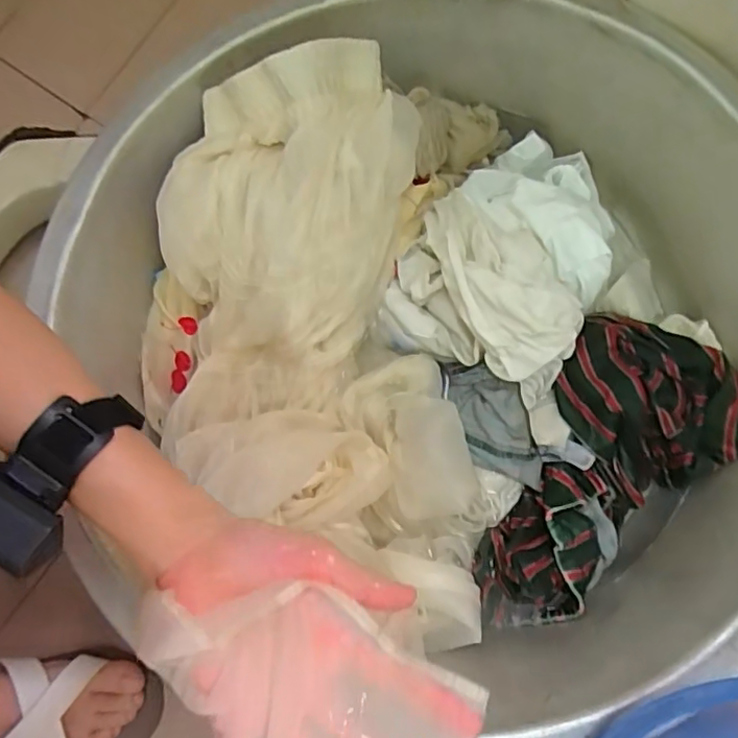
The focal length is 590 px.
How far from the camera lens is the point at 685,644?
41.5cm

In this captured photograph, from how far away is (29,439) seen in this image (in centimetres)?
31.8

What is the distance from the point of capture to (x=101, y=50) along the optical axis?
725 mm

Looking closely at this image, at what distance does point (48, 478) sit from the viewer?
1.059ft

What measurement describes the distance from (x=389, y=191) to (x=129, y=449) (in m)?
0.309

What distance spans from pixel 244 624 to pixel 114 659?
1.026 ft

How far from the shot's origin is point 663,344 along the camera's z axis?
543 mm

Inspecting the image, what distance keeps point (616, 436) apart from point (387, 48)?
428mm

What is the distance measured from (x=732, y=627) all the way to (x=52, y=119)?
2.749ft

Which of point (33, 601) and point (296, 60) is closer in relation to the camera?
point (296, 60)

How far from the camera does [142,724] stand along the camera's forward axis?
1.774 ft

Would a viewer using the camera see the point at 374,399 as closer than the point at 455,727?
No

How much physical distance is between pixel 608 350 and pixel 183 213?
392 mm

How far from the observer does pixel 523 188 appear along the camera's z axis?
56.1cm

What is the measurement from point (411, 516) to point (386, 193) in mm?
282

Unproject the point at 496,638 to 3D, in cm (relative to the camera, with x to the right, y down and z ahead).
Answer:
(10.8, 23.0, 50.6)

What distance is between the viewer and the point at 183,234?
0.507 meters

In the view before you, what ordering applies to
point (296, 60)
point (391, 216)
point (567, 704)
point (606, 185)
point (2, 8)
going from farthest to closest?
1. point (2, 8)
2. point (606, 185)
3. point (391, 216)
4. point (296, 60)
5. point (567, 704)

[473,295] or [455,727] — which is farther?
[473,295]

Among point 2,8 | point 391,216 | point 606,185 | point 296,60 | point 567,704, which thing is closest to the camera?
point 567,704

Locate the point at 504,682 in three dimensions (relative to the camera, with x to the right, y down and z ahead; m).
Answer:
(0.102, 0.236, 0.448)

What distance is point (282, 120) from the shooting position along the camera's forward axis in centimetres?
50.1

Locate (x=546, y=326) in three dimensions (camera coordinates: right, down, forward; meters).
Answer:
(0.150, -0.036, 0.505)
